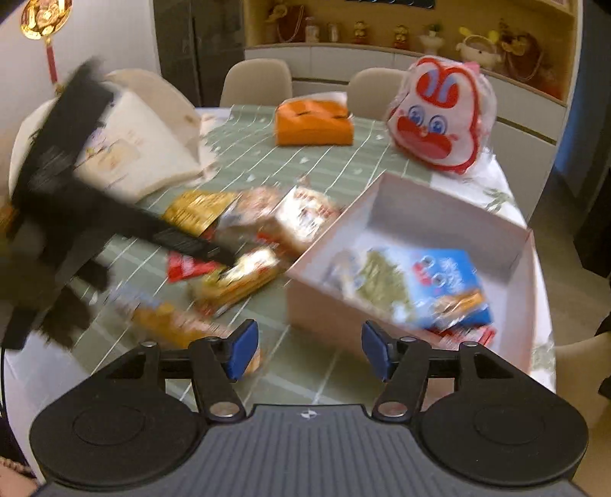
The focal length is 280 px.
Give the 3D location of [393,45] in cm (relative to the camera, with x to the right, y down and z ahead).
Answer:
(45.2, -113.2, 116.3)

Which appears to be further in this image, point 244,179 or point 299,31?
point 299,31

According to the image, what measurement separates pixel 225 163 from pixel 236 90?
108.0 centimetres

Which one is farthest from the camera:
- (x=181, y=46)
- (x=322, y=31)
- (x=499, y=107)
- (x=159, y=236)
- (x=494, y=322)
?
(x=181, y=46)

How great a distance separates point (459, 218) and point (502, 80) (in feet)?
3.711

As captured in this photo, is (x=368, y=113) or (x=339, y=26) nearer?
(x=368, y=113)

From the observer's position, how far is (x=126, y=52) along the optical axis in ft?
4.268

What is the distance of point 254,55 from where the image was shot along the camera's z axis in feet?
4.285

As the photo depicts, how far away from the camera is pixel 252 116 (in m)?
0.683

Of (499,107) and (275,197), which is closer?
(275,197)

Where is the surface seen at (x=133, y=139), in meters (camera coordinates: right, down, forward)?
(-0.288, -0.195, 0.376)

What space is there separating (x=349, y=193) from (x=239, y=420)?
392mm

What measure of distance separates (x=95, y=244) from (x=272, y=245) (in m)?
0.197

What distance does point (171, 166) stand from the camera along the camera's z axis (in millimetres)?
424

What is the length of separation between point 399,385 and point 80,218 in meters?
0.152

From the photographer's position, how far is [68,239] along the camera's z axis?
0.108 m

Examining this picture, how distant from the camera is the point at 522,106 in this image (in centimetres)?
86.3

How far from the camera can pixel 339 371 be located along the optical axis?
222 mm

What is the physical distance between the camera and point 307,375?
22.0 centimetres

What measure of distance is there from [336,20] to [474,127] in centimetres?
138.7

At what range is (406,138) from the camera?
493 millimetres

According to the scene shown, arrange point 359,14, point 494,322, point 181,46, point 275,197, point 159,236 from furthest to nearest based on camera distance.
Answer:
1. point 181,46
2. point 359,14
3. point 275,197
4. point 494,322
5. point 159,236

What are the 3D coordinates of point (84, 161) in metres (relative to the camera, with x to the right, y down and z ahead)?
(-0.353, -0.152, 0.326)
